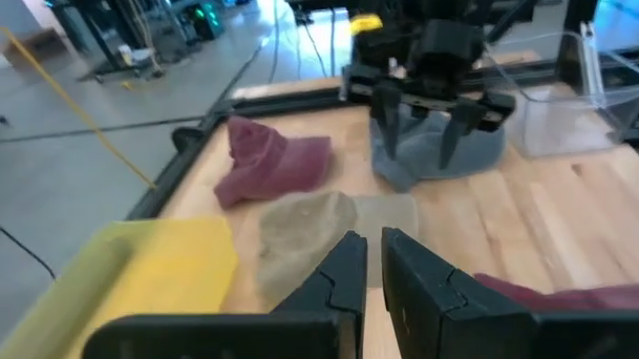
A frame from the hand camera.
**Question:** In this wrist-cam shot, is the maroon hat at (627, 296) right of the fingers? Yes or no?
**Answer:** Yes

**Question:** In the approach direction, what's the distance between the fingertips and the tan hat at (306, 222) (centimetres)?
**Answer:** 29.3

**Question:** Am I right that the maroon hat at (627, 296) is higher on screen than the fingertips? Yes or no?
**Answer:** No

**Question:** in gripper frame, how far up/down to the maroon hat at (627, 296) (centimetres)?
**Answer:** 14.1 down

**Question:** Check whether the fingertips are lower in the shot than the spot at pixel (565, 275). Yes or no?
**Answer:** No

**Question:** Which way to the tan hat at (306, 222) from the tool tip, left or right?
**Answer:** left

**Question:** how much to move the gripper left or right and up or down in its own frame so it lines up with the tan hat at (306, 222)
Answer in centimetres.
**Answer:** 5.2 left, then 14.6 down

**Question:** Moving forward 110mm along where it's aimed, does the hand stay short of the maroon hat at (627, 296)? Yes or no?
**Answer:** Yes

